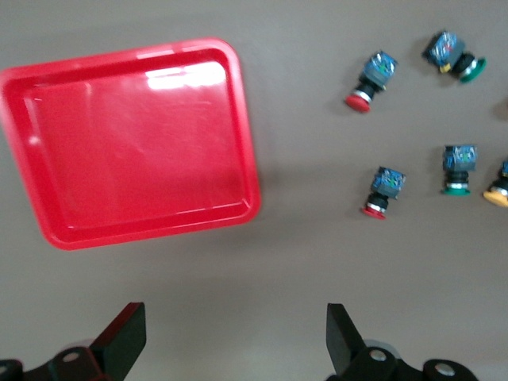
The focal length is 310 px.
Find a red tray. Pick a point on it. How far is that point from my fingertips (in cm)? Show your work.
Where the fingertips would meet: pixel (237, 310), depth ~ 16.4 cm
Red tray: pixel (245, 159), depth ~ 44.4 cm
Forward = object depth - fingertip depth = 44.4 - 16.4 = 28.0 cm
Right of the fingertips ~ -0.5 cm
Down from the fingertips ~ -11.3 cm
Distance = sqrt(forward**2 + right**2 + down**2) = sqrt(28.0**2 + (-0.5)**2 + (-11.3)**2) = 30.2 cm
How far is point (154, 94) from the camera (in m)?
0.439
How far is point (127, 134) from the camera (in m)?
0.452
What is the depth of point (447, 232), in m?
0.520
